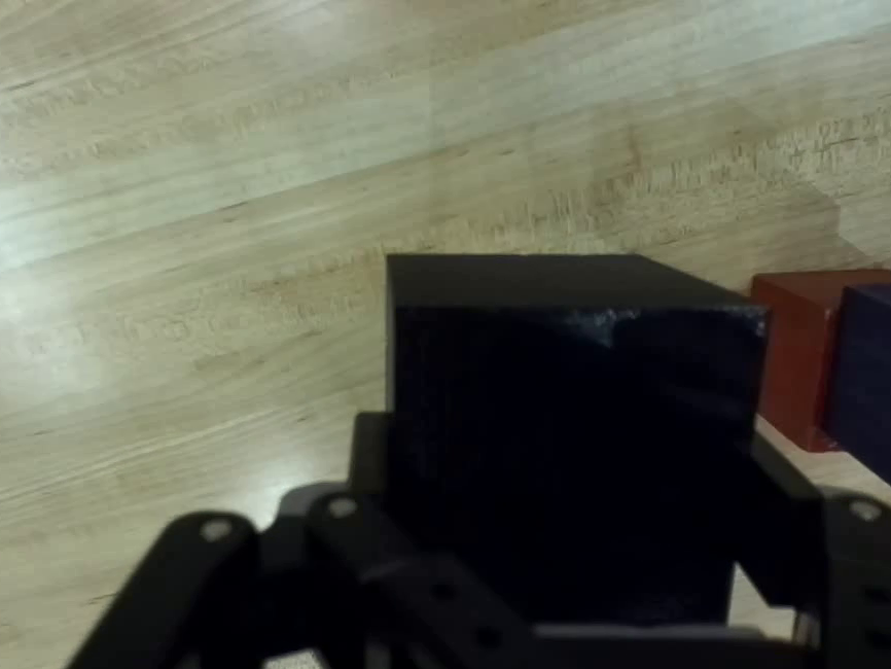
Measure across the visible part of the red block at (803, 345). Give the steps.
True span ≈ 6.1 cm
Edge pixels: (769, 422), (837, 270)
Span in pixels = √((837 − 769)² + (422 − 270)²) = 167 px
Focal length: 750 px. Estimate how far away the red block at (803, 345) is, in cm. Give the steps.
Distance = focal length × true span ÷ span in pixels = 750 × 6.1 ÷ 167 = 27.4 cm
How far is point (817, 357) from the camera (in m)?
0.238
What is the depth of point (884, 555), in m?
0.105
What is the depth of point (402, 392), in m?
0.135
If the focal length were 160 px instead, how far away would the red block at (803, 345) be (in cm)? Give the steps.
Distance = focal length × true span ÷ span in pixels = 160 × 6.1 ÷ 167 = 5.8 cm
